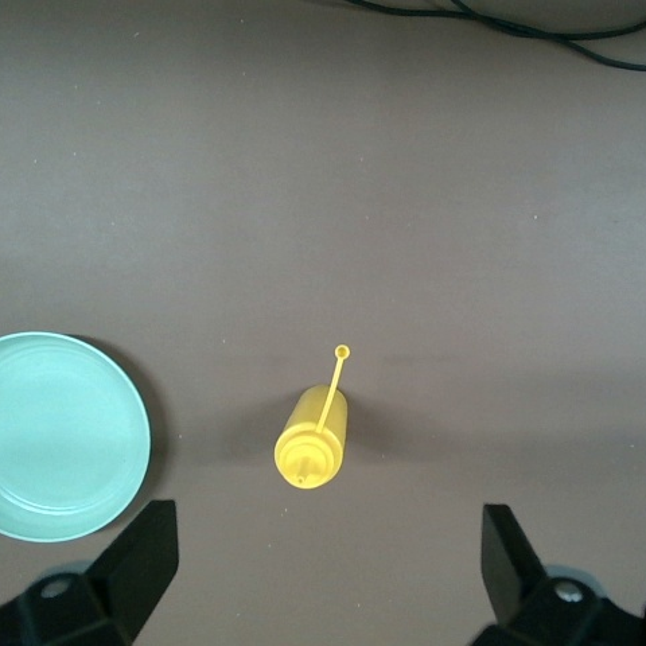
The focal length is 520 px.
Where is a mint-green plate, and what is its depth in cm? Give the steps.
Pixel: (43, 424)
Opposite edges: (42, 333), (42, 541)
Span in pixels = 541 - 333 = 208 px
Physical span ≈ 19.7 cm
Distance = focal length · physical span / span in pixels = 520 · 19.7 / 208 = 49.2 cm
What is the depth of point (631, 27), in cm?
47.6
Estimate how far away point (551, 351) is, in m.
0.503
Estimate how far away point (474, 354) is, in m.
0.501
